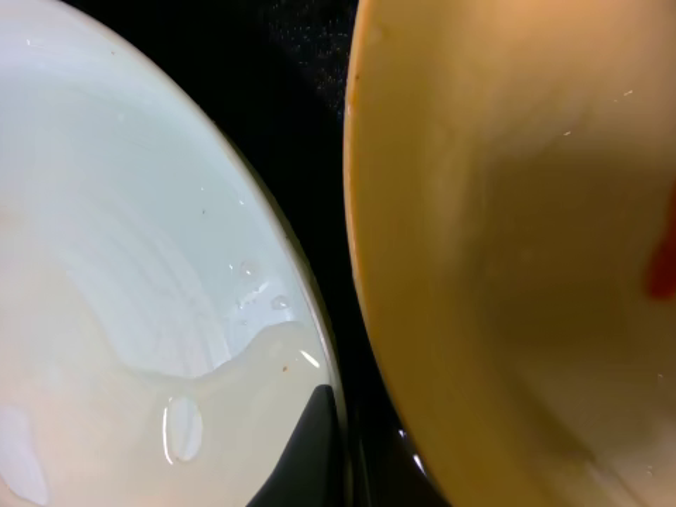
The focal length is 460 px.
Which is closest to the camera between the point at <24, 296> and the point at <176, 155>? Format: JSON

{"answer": "point at <176, 155>"}

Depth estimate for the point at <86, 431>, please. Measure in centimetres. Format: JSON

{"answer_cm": 12.8}

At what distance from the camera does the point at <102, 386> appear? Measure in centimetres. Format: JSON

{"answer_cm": 12.4}

